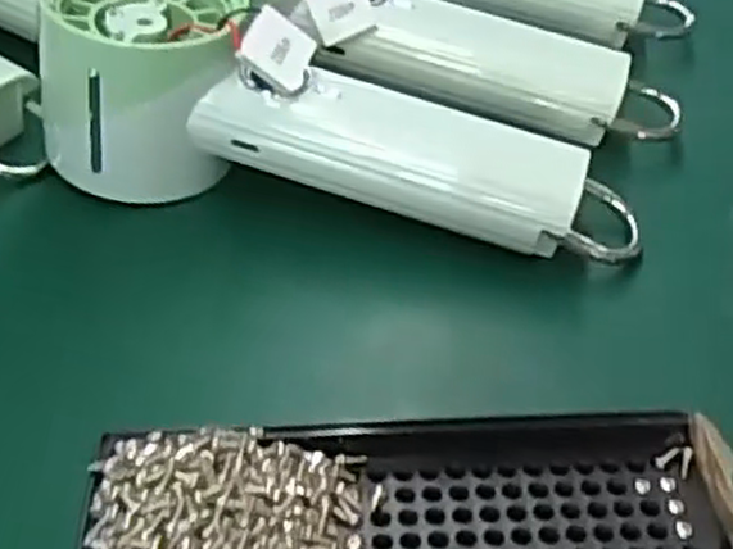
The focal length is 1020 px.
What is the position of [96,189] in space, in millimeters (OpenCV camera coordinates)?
(-86, -27, 328)

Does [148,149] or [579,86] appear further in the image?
[579,86]

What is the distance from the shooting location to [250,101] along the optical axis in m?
0.312

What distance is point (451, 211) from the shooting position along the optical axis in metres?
0.308

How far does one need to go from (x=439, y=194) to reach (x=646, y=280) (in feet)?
0.235

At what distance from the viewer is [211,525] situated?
21.1 centimetres

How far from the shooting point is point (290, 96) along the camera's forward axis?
1.027ft

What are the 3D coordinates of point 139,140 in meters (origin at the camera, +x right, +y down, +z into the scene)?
(-0.071, -0.042, 0.319)

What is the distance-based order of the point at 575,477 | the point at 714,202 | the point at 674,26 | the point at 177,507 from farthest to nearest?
the point at 674,26
the point at 714,202
the point at 575,477
the point at 177,507

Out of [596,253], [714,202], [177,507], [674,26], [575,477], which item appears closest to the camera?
[177,507]

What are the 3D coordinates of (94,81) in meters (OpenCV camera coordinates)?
(-0.081, -0.057, 0.302)

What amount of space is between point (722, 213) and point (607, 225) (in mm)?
41

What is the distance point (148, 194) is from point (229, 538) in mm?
153

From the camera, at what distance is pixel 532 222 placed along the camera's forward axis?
30.4cm

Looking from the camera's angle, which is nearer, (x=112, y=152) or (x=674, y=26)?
(x=112, y=152)

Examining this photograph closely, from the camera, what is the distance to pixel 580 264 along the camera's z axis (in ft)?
1.039

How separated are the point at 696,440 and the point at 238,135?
0.526 feet

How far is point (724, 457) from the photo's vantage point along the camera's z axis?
23.1cm

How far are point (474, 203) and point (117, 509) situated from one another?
5.60 inches

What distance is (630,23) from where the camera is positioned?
0.408 meters

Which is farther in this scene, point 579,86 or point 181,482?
point 579,86

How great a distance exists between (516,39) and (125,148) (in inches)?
5.71

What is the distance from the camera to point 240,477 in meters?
0.223
